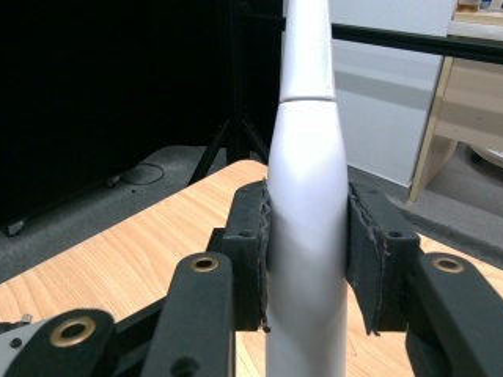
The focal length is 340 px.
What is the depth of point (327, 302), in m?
0.095
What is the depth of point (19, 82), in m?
1.131
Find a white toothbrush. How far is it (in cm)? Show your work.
Position in the image: (305, 236)
Opposite edges: (267, 188), (346, 188)
Size in the image = 346 - 267 = 79 px
True size: about 2.2 cm
Depth = focal length * true size / size in the image = 340 * 2.2 / 79 = 9.5 cm
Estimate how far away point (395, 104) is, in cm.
129.1
